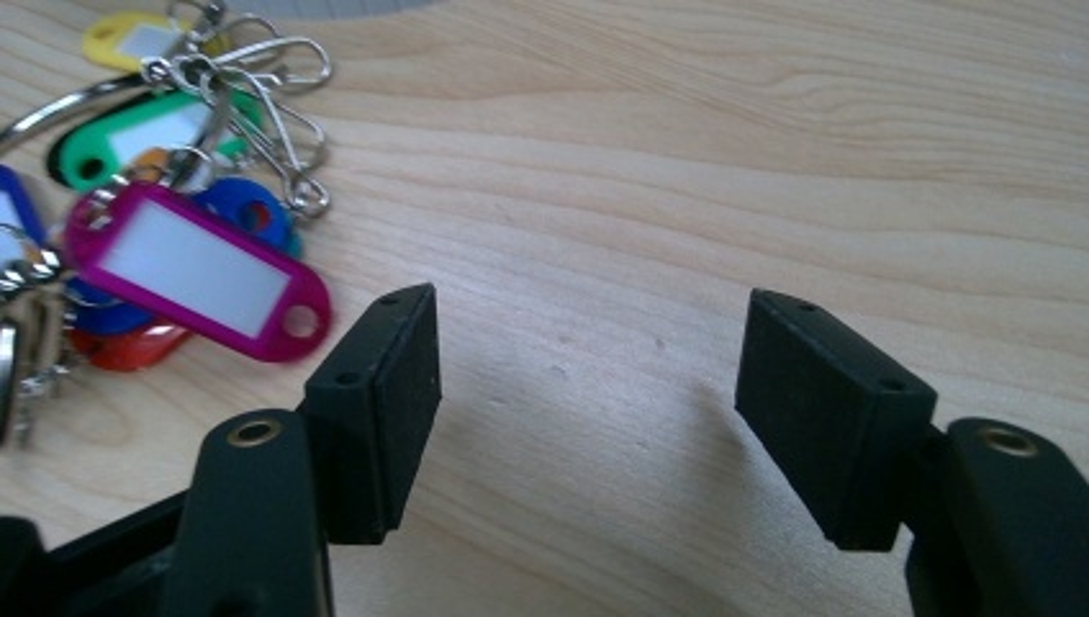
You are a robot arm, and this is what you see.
Suppose the lens is sharp at the distance of the magenta tag @ (152, 250). Is the yellow tag @ (129, 34) blurry from being behind the focus or in front of the focus?
behind the focus
Does the magenta tag @ (152, 250) fail to be farther from the lens than the yellow tag @ (129, 34)?
yes
Someone sees this photo reflected in a mirror. Which half, left or right, should they look at to find the yellow tag @ (129, 34)?
right
In top-left-origin pixel coordinates, would checking whether the y of the yellow tag @ (129, 34) exceeds the y of the magenta tag @ (152, 250) return true?
no
To drag a selection box from the center of the yellow tag @ (129, 34) to the center of the magenta tag @ (152, 250) in top-origin pixel coordinates, would the y displacement be positive or negative?
positive
